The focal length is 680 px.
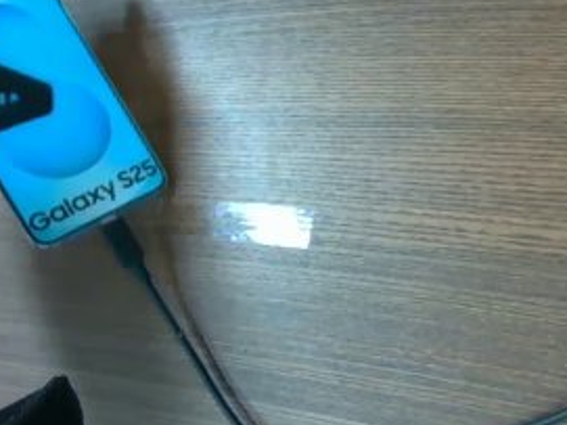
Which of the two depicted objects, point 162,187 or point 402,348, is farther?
point 162,187

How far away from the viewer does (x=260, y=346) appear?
13.06 inches

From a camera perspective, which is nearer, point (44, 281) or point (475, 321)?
point (475, 321)

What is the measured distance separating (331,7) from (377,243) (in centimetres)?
11.9

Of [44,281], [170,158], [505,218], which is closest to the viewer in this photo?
[505,218]

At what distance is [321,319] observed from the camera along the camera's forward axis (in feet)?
1.043

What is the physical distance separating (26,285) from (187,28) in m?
0.167

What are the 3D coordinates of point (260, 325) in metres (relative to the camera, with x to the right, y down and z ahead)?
(-0.009, 0.053, 0.333)

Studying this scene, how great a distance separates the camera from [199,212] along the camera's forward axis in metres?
0.356

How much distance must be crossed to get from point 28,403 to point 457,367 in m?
0.222

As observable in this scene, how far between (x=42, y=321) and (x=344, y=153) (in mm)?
194

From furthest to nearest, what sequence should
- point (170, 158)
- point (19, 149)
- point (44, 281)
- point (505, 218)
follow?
1. point (44, 281)
2. point (170, 158)
3. point (19, 149)
4. point (505, 218)

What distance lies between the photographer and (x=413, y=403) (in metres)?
0.293

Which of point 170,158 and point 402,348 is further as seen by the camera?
point 170,158

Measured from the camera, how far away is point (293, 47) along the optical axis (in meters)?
0.339

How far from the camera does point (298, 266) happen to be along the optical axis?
0.326 metres

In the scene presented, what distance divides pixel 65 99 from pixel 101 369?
13.8cm

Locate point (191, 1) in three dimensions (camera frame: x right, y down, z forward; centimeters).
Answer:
(-4.8, -11.4, 37.2)

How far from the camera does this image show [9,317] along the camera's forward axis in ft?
1.342

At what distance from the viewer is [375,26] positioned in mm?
318

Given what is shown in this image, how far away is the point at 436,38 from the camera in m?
0.303

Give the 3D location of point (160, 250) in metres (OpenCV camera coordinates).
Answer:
(-0.061, 0.019, 0.365)

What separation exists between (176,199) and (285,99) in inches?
3.05
